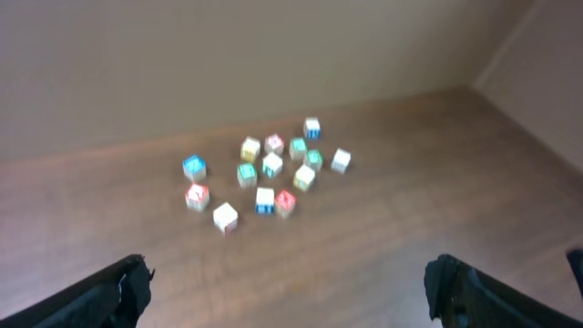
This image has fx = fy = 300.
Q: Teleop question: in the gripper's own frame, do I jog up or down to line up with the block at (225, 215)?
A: down
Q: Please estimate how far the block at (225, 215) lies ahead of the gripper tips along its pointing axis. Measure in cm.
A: 32.7
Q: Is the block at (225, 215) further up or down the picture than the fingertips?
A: up
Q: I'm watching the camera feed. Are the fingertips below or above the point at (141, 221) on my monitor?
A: below
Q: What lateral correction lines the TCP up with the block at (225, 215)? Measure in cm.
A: left by 11.0
